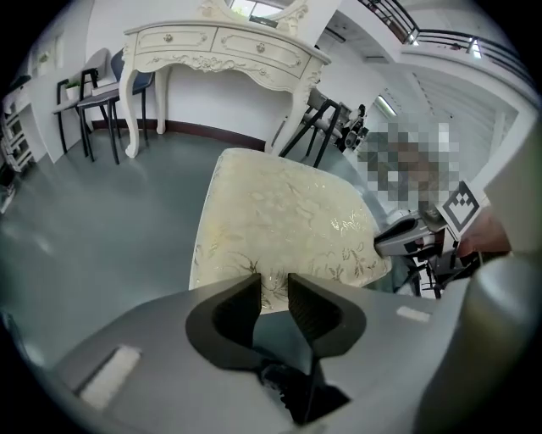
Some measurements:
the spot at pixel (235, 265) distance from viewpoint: 10.5 cm
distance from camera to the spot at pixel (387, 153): 372.2 cm
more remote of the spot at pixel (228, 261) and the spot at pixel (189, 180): the spot at pixel (189, 180)
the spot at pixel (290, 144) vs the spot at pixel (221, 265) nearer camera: the spot at pixel (221, 265)
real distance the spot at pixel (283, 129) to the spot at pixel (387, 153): 572.7 cm
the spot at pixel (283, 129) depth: 58.9 cm
